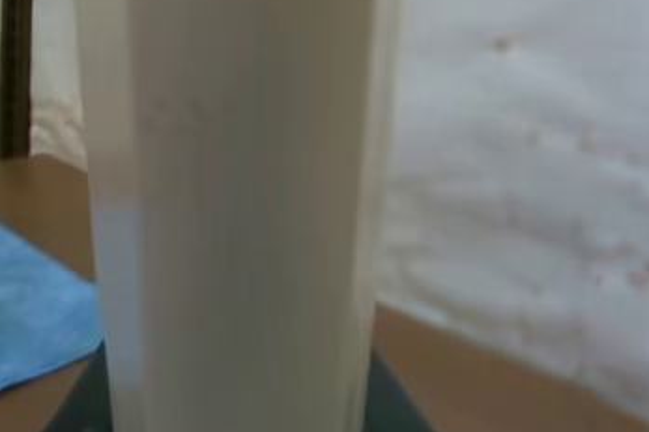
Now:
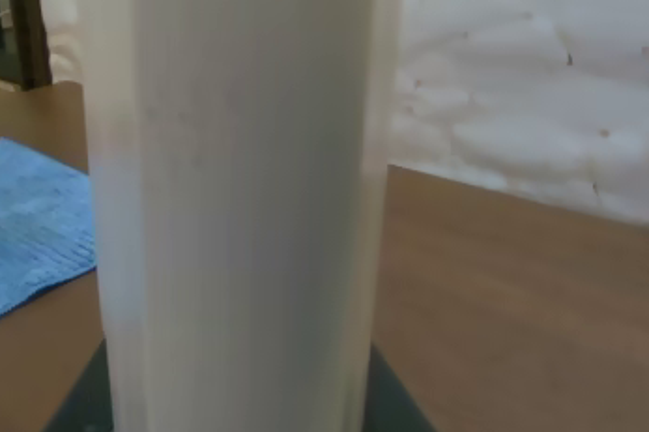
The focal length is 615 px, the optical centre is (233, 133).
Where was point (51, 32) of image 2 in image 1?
[36, 105]
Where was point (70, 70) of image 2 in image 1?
[49, 142]
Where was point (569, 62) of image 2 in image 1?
[510, 223]
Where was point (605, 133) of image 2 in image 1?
[538, 291]
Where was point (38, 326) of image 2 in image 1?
[1, 426]
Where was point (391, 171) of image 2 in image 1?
hidden
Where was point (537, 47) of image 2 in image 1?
[485, 205]
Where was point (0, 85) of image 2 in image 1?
out of view
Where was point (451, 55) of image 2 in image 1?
[410, 197]
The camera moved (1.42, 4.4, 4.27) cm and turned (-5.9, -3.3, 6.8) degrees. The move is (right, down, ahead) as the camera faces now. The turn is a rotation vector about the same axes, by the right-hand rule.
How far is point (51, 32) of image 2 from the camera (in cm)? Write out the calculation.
In image 1: (36, 105)
Lens distortion: small
With the camera's turn undone = (36, 105) rotated by (5.9, 3.3, -6.8) degrees = (67, 64)
Parallax in y = 64 - 32 = 32 px
Pixels from centre = 64 - 133 = -69 px
Depth = (focal length · move down - pixels from centre · move ahead) / parallax = (615 · 4.4 - (-69) · 4.27) / 32 = (2706 - (-294.63)) / 32 = 3000.63 / 32 = 93.8 cm
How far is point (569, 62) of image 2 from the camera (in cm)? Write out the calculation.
In image 1: (510, 223)
Lens distortion: small
With the camera's turn undone = (510, 223) rotated by (5.9, 3.3, -6.8) degrees = (557, 125)
Parallax in y = 125 - 62 = 63 px
Pixels from centre = 125 - 133 = -8 px
Depth = (focal length · move down - pixels from centre · move ahead) / parallax = (615 · 4.4 - (-8) · 4.27) / 63 = (2706 - (-34.16)) / 63 = 2740.16 / 63 = 43.5 cm
